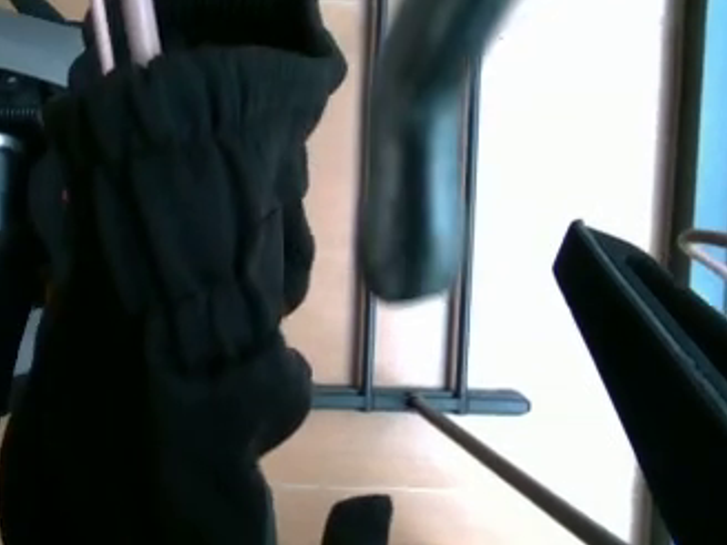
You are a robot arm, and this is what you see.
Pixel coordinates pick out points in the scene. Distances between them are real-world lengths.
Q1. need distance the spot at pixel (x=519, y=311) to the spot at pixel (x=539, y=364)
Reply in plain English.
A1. The actual distance between the spot at pixel (x=519, y=311) and the spot at pixel (x=539, y=364) is close to 0.10 m.

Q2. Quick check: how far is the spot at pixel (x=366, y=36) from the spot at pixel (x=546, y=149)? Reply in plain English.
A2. The segment joining the spot at pixel (x=366, y=36) and the spot at pixel (x=546, y=149) has a length of 0.36 m.

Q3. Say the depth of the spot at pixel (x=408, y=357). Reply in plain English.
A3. In camera coordinates, the spot at pixel (x=408, y=357) has a depth of 1.27 m.

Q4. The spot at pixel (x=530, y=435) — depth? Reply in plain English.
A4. The spot at pixel (x=530, y=435) sits 1.32 m from the camera.

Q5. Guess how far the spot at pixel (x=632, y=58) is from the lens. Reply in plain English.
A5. The photo places the spot at pixel (x=632, y=58) at a depth of 1.32 m.

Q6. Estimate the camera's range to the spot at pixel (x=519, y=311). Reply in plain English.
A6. The scene depth at the spot at pixel (x=519, y=311) is 1.30 m.

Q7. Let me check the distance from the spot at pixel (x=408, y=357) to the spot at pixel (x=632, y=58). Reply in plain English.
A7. In the real scene, the spot at pixel (x=408, y=357) and the spot at pixel (x=632, y=58) are separated by 0.64 m, point to point.

